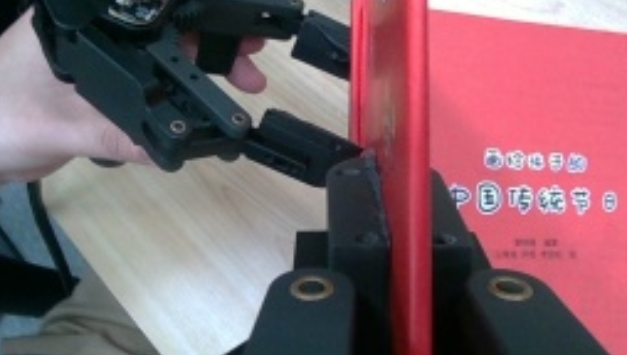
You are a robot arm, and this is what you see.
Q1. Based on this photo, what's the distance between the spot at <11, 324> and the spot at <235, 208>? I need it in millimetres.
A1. They're about 1244 mm apart.

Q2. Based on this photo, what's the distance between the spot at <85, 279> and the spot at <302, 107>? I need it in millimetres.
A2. They're about 286 mm apart.

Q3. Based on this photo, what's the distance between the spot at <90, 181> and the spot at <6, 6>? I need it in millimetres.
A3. They're about 190 mm apart.

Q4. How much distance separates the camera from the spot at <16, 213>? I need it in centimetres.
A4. Approximately 143.5 cm.

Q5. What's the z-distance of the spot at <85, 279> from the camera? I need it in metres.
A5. Close to 0.511 m.

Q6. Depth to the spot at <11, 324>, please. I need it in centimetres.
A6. I'd say 136.3 cm.

